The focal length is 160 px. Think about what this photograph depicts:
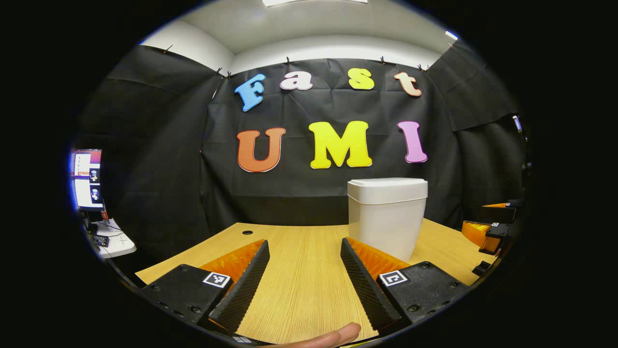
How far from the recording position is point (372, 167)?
30.57 inches

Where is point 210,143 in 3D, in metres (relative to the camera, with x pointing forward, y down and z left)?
(0.792, -0.234, 0.588)

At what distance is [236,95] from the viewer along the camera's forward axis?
85.1 centimetres

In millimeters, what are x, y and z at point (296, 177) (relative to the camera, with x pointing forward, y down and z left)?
(810, -3, 52)

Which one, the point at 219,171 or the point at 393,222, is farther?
the point at 219,171

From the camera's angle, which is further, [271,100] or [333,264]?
[271,100]

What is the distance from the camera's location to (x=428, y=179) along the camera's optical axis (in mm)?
715

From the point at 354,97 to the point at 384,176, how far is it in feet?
1.889

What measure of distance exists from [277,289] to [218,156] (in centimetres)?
81.7

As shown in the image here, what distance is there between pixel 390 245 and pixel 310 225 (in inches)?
20.78

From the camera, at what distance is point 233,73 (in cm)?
85.8

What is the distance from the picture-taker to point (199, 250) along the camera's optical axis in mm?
391

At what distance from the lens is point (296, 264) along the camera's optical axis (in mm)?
395

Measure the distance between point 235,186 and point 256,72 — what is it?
95.5cm

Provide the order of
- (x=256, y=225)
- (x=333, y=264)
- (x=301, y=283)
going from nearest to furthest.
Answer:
(x=301, y=283) → (x=333, y=264) → (x=256, y=225)

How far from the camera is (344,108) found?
0.817 metres

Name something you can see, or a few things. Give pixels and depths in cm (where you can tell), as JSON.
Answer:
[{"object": "monitor", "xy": [87, 180]}, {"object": "white desktop garbage bin", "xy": [386, 217], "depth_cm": 29.8}, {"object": "wooden table", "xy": [299, 270], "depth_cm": 35.8}, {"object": "small white desk", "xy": [113, 242]}]

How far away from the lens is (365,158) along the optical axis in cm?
78.5
